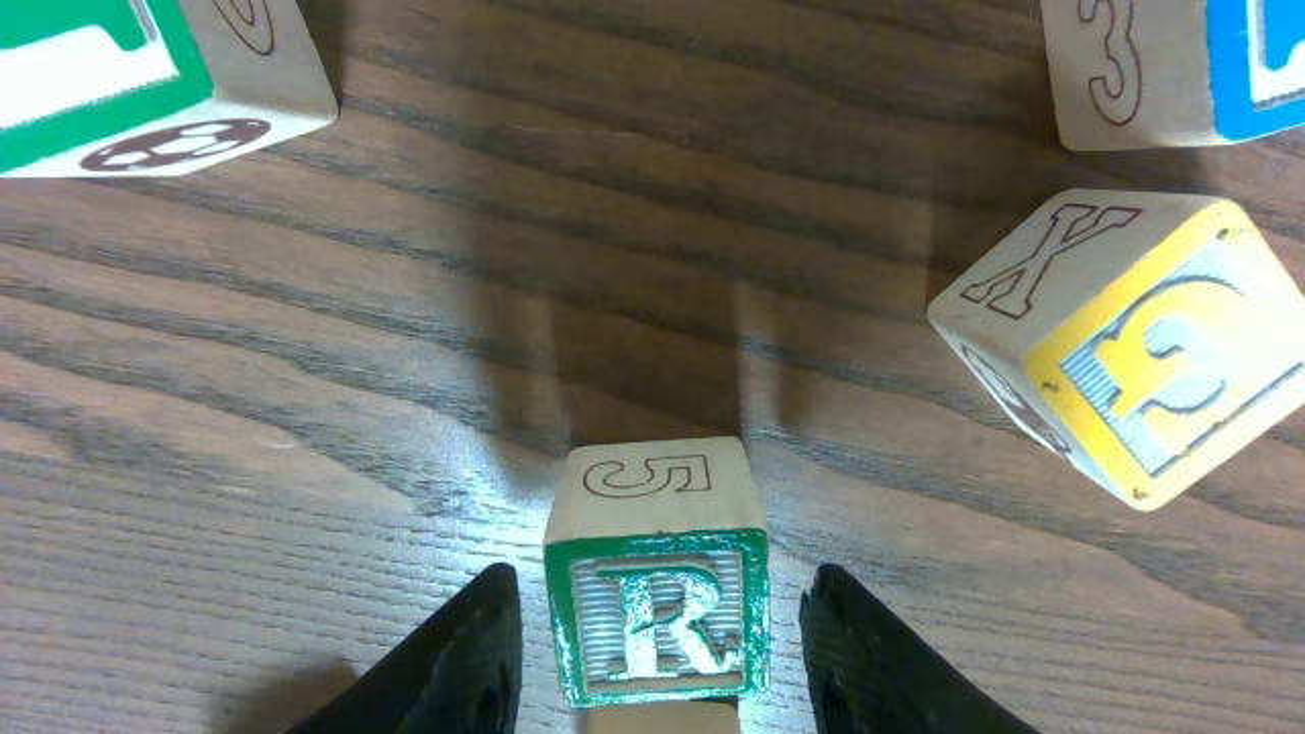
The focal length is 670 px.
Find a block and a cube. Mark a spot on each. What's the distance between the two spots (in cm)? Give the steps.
Block: pixel (1116, 323), depth ≈ 7.9 cm
Cube: pixel (151, 84), depth ≈ 7.0 cm
Difference in the image plane ≈ 11.2 cm
Depth difference = 7.9 - 7.0 = 0.9 cm
Straight-line distance = √(difference in the image plane² + depth difference²) = √(11.2² + 0.9²) = 11.2 cm
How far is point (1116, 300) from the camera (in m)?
0.078
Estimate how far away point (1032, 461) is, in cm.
11.7
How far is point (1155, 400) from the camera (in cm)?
8.2
